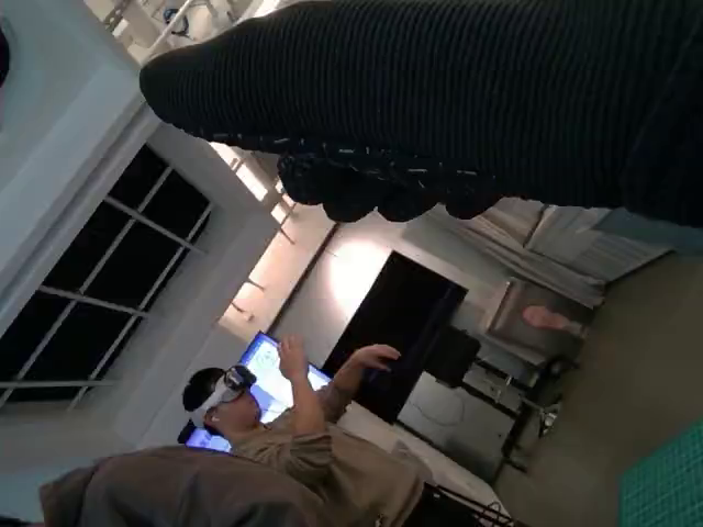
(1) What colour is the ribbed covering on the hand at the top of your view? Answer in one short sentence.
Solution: The ribbed covering is black.
(2) How distant is the glove at (461,99) from the spot at (277,97)?
Solution: 3.2 cm.
(3) Give me the direct distance from the spot at (497,159) to the spot at (194,78).
Solution: 5.7 cm.
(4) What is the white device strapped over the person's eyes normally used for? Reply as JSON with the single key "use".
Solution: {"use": "viewing virtual or augmented reality"}
(5) Check whether the distance from the camera to the glove at (461,99) exceeds 3 cm.
Solution: Yes.
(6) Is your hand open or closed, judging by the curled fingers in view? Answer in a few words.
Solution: It looks mostly closed.
